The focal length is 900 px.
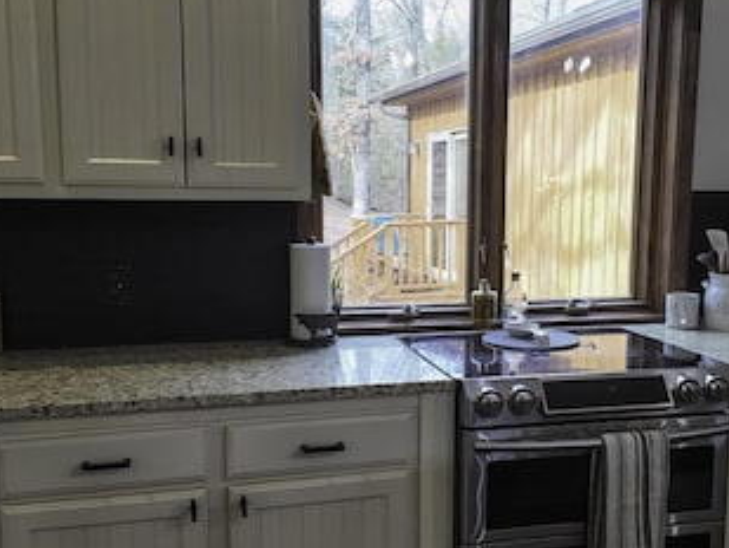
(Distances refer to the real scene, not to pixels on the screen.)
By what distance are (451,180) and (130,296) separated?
1.15 metres

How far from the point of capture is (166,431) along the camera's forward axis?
7.15 ft

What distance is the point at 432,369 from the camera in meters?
2.45

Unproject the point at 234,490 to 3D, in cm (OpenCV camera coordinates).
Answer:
(-32, 53, 223)

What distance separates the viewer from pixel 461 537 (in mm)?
2344

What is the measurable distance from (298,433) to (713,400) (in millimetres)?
1135

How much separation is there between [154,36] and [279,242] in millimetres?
752

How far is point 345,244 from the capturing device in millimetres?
3067

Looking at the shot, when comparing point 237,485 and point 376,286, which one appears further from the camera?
point 376,286

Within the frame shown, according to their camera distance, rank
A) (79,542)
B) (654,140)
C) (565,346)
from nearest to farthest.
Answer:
1. (79,542)
2. (565,346)
3. (654,140)

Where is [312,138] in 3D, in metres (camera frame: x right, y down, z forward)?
(-0.15, -0.40, 2.70)

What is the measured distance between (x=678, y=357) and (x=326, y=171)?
1165 mm

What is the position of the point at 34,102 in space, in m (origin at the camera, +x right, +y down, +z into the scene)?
(-0.84, -0.44, 2.36)

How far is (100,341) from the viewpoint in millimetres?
2755

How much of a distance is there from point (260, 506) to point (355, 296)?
1.00 metres

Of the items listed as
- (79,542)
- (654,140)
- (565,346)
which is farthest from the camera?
(654,140)

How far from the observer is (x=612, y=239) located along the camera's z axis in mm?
3341

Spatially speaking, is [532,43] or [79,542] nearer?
[79,542]

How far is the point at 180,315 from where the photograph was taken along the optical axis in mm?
2814

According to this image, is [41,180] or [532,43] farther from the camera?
[532,43]

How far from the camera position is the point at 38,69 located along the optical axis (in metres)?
2.36

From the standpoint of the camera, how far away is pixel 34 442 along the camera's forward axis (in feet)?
6.95

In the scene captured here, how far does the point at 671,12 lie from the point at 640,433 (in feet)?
5.31
